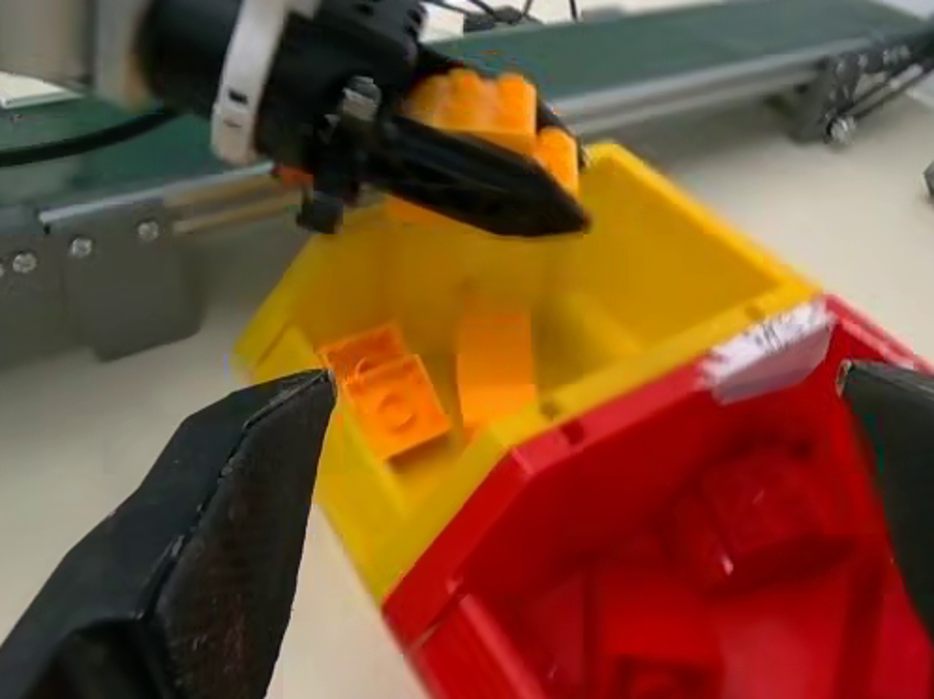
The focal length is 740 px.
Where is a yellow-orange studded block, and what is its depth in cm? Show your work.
Pixel: (496, 362)
Opposite edges: (457, 369), (533, 362)
Span in the image = sqrt((533 - 457)^2 + (369 - 362)^2) = 76 px
Actual span: about 3.0 cm
Distance = focal length * actual span / span in the image = 740 * 3.0 / 76 = 29.2 cm
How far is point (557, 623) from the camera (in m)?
0.230
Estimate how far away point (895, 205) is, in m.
0.474
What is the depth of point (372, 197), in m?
0.256
